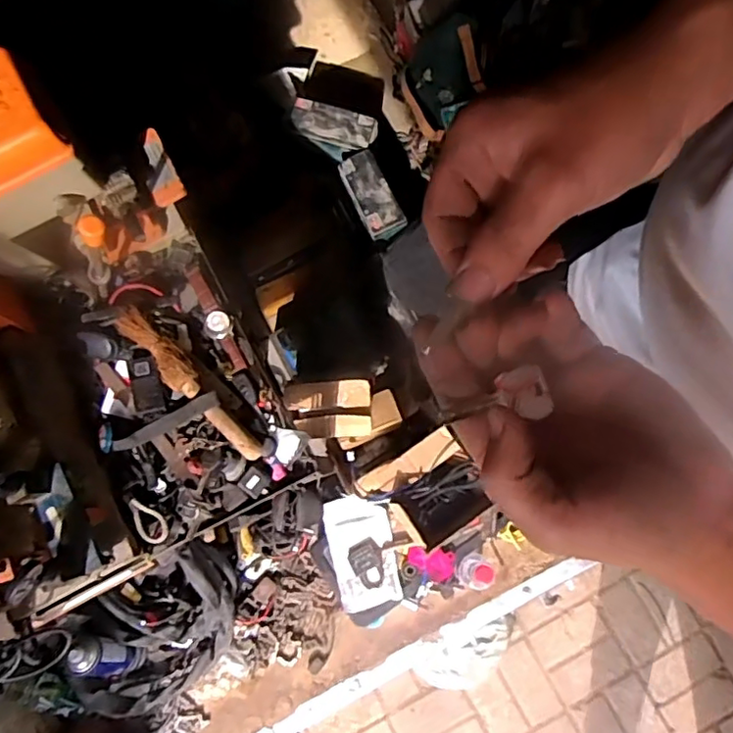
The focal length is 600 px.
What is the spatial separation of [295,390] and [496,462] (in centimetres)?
68.3

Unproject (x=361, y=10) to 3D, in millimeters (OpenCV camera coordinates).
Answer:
(-13, -873, 1476)

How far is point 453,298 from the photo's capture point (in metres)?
0.254

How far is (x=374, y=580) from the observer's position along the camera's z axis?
98.6 centimetres

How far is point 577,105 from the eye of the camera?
0.217 m

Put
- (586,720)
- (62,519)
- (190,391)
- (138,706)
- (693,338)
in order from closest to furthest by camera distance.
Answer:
(693,338)
(62,519)
(190,391)
(138,706)
(586,720)

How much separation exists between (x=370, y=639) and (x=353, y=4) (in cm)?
146.7

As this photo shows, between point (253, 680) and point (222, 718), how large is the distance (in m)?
0.089

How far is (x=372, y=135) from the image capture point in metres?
1.242

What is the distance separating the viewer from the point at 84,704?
1090mm

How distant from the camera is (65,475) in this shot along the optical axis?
0.694 meters

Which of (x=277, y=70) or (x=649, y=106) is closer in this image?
(x=649, y=106)

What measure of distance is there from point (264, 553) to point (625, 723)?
3.301 feet

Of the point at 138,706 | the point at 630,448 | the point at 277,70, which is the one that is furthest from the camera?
the point at 277,70

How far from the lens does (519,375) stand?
0.266m

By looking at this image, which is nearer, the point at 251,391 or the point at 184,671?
the point at 251,391

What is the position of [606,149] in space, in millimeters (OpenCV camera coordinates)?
(87, -79, 218)

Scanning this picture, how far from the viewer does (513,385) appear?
0.866 feet

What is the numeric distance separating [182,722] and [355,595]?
19.79 inches

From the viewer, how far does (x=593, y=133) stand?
0.216 metres

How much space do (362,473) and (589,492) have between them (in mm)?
807

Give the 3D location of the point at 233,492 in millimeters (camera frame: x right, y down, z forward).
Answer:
(-169, 161, 767)

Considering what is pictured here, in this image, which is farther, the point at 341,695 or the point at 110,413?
the point at 341,695
